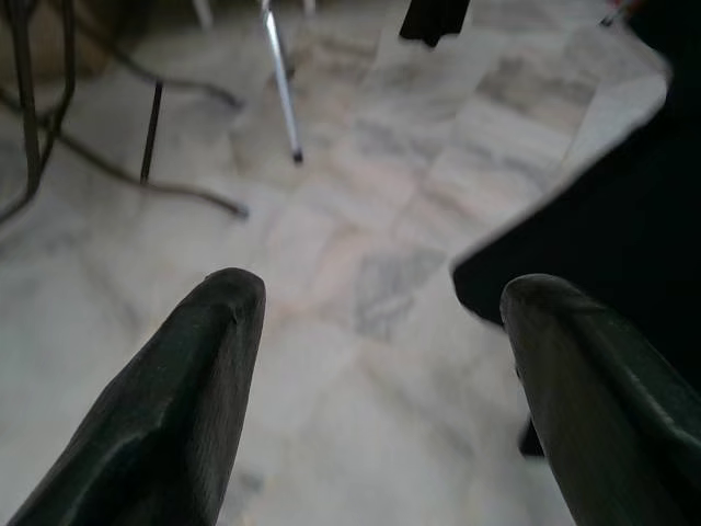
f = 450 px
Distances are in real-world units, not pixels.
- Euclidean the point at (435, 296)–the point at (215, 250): 478 mm.
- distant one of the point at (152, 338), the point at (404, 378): The point at (404, 378).
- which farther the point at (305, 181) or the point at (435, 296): The point at (305, 181).
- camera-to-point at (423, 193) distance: 1018 mm.
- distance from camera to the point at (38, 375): 822 mm.
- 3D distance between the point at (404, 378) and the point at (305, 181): 538 mm.
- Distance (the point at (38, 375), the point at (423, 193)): 859 mm.
